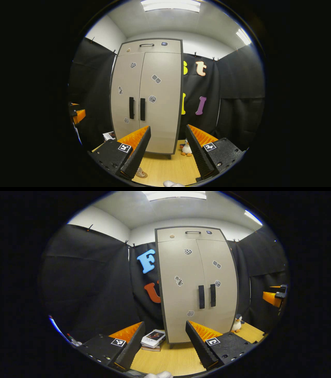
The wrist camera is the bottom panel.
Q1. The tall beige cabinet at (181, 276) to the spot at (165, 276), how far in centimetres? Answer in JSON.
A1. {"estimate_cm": 8.9}

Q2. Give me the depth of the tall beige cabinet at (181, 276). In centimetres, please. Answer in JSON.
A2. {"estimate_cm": 45.4}

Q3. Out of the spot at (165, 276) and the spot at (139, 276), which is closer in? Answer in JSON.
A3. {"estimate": "spot at (165, 276)"}

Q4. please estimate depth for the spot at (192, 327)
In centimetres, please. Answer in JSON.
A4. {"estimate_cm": 11.4}

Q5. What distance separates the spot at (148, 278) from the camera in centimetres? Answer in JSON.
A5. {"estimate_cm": 108.2}

